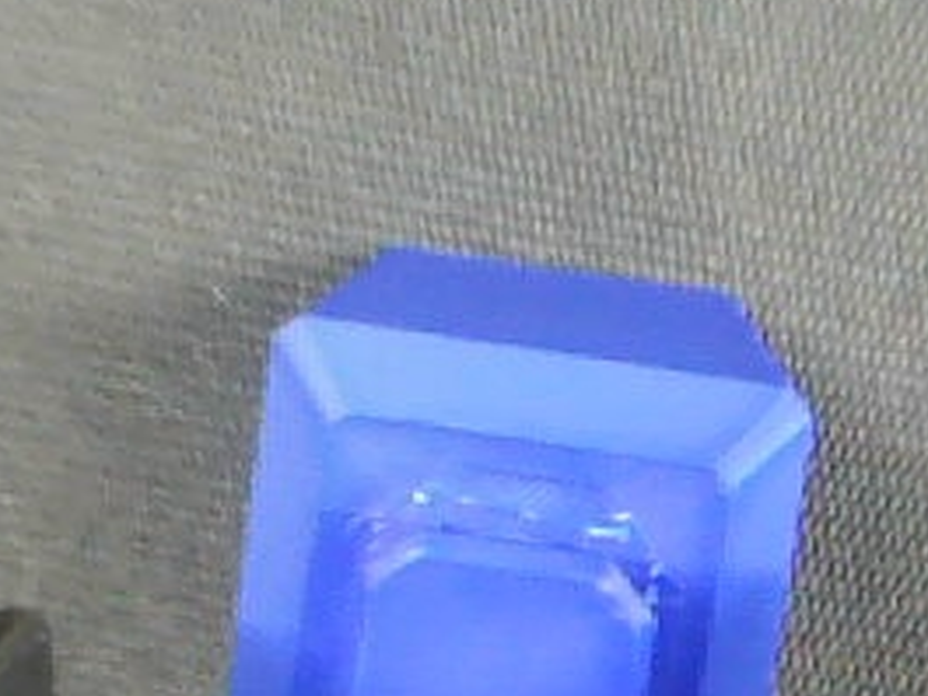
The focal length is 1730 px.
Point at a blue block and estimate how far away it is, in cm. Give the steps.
Pixel: (530, 473)
Endpoints: (251, 527), (787, 609)
Apparent size = √((787 - 251)² + (609 - 527)²) = 542 px
Real size ≈ 4.4 cm
Depth = focal length × real size / apparent size = 1730 × 4.4 / 542 = 14.0 cm
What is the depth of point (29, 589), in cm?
21.6
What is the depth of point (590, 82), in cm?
20.8
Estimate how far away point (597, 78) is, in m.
0.207
